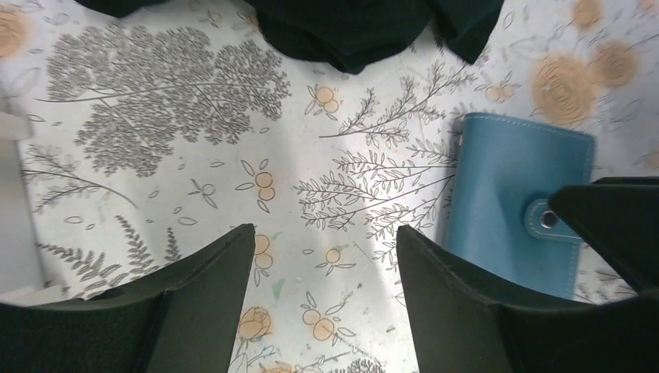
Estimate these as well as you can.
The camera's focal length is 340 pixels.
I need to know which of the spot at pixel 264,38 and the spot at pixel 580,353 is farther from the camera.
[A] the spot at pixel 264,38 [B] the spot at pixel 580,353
A
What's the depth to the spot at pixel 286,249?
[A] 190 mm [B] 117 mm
A
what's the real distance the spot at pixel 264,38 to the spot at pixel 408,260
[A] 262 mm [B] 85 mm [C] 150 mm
C
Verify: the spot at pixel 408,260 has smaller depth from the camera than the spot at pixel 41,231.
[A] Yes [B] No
A
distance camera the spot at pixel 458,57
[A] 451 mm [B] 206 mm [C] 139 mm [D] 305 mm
B
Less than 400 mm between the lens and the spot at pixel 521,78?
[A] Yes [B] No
A
